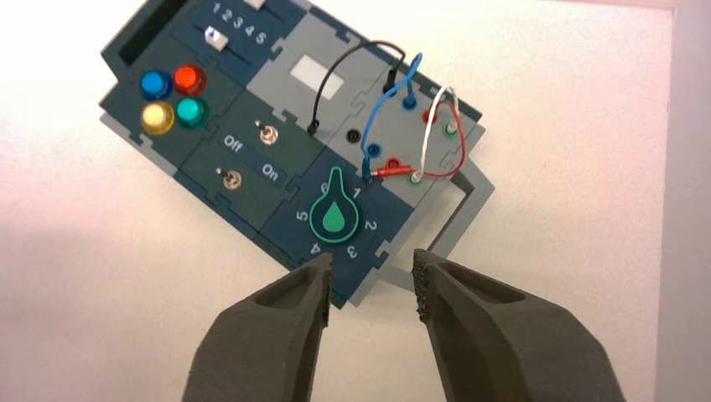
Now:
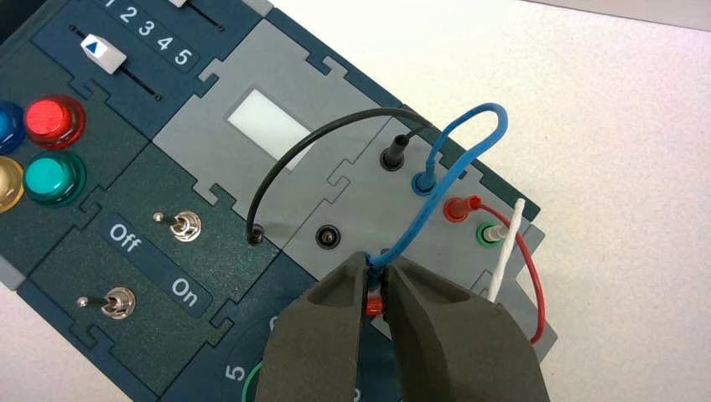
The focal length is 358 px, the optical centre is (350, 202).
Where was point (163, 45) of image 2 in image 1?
[248, 32]
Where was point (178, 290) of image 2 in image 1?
[266, 171]
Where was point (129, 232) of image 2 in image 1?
[235, 140]
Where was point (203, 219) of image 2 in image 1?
[278, 130]
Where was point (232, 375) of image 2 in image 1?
[300, 217]
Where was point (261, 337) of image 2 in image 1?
[316, 195]
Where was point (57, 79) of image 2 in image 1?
[188, 55]
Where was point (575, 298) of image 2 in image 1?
[525, 192]
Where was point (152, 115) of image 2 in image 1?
[244, 72]
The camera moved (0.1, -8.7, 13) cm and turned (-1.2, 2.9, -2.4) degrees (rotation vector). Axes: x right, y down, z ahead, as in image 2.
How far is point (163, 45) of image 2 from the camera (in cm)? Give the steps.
Match in image 1: (248, 32)
Lens distortion: small
With the camera's turn undone = (248, 32) rotated by (1.2, -2.9, 2.4) degrees = (235, 15)
Shift in x = 235 − 163 = 72 px
Pixels from centre = 235 − 350 = -115 px
Depth = (focal length × move right − pixels from centre × move ahead) / shift = (358 × 0.1 − (-115) × 13) / 72 = (35.8 − (-1495)) / 72 = 1530.8 / 72 = 21.3 cm
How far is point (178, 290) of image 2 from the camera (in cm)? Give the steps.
Match in image 1: (266, 171)
Lens distortion: small
With the camera's turn undone = (266, 171) rotated by (1.2, -2.9, 2.4) degrees = (248, 159)
Shift in y = 159 − 290 = -131 px
Pixels from centre = 159 − 202 = -43 px
Depth = (focal length × move down − pixels from centre × move ahead) / shift = (358 × (-8.7) − (-43) × 13) / (-131) = (-3114.6 − (-559)) / (-131) = -2555.6 / (-131) = 19.5 cm
